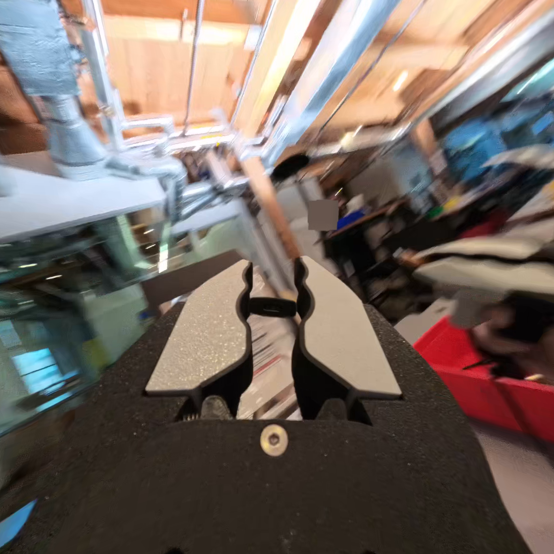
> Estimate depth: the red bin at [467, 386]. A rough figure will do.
Approximately 0.4 m
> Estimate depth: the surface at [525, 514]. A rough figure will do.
Approximately 0.3 m
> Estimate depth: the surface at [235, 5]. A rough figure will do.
Approximately 2.1 m
